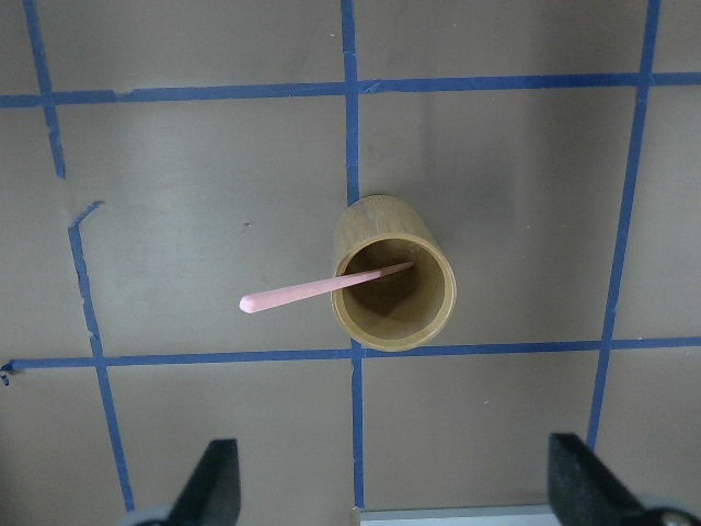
Which one is closer up, the spot at pixel <168, 296> or the spot at pixel <250, 299>?
the spot at pixel <250, 299>
How far is the spot at pixel <646, 119> from me, looking through this camera?
around 41.5 cm
Please tell me the depth of the spot at pixel <248, 81> as seen from the camera.
around 40.2 cm
